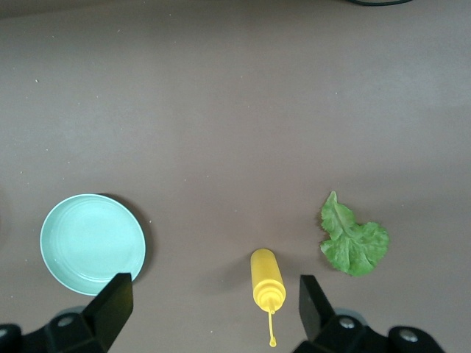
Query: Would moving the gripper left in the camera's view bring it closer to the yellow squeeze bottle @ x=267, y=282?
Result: no
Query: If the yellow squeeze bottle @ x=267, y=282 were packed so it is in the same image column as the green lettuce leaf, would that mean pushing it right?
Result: yes
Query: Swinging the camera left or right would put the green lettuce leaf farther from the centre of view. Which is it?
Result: left
